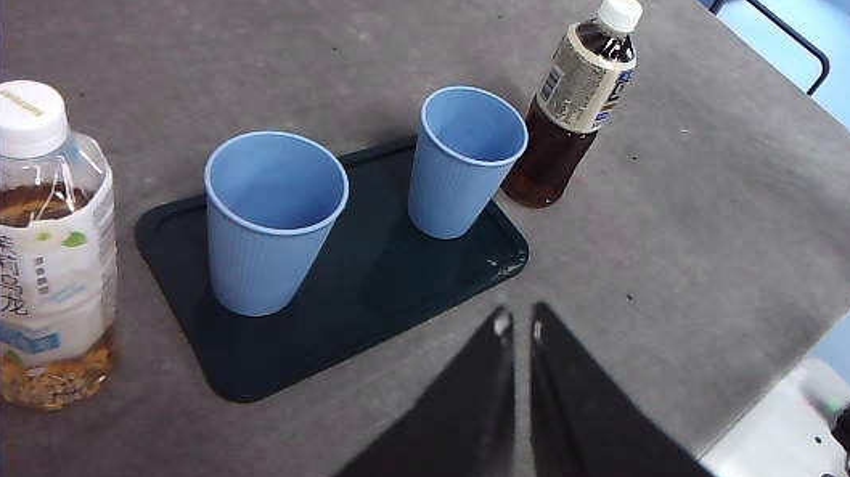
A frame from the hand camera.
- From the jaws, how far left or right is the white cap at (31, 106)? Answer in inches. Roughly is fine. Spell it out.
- eight inches to the left
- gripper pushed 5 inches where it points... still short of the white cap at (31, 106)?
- yep
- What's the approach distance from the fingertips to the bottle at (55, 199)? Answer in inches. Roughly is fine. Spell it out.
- seven inches
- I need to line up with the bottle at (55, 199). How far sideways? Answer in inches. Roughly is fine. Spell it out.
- eight inches to the left
